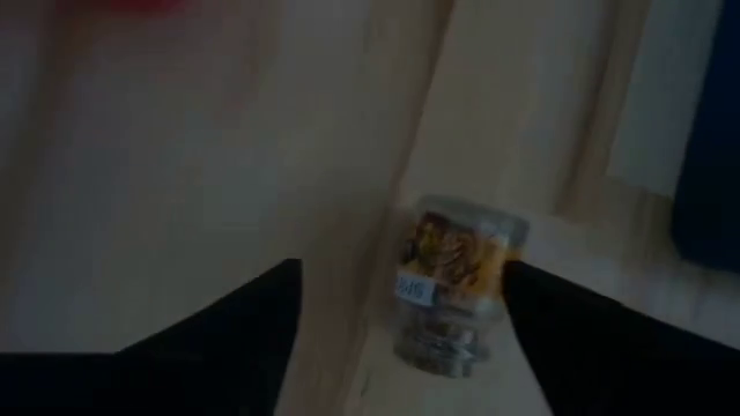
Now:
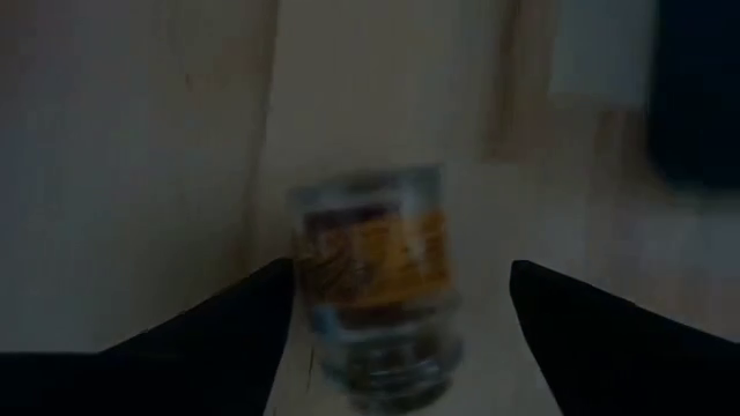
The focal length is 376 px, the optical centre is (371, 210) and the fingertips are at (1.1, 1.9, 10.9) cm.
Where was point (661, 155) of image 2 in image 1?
[679, 235]
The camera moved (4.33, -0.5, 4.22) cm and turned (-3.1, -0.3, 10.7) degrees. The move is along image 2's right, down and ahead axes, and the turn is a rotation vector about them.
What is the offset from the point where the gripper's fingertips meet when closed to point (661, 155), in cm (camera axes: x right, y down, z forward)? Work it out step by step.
Match in image 1: (679, 235)
Lens distortion: small, but the point shifts too little to triangulate reliably
Estimated depth ≈ 13.6 cm
Right of the camera = (x − centre x) × depth / focal length = (661 − 371) × 13.6 / 376 = 10.5 cm
Down from the camera = (y − centre y) × depth / focal length = (155 − 210) × 13.6 / 376 = -2.0 cm
Offset = (right, down, depth) − fingertips = (10.5, -2.0, 13.6) − (1.1, 1.9, 10.9) = (9.4, -3.9, 2.7) cm
Would the fingertips close on that exact spot? no
